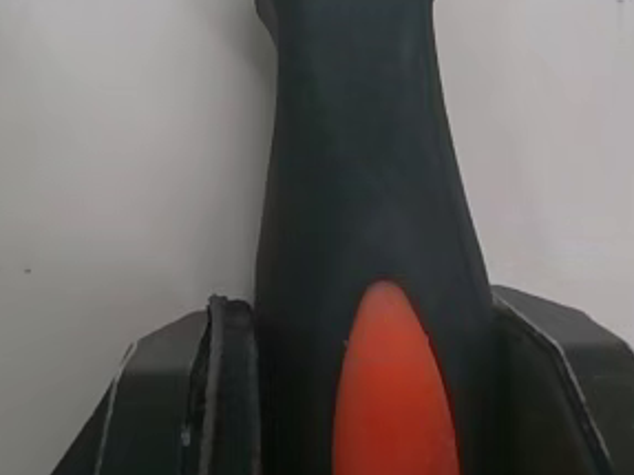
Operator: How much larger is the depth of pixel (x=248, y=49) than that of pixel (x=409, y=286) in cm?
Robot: It's 2.8 centimetres deeper.
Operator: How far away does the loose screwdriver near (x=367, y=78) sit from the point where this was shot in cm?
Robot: That's 8.9 centimetres.
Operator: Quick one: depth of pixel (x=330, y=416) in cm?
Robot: That's 7.8 centimetres.
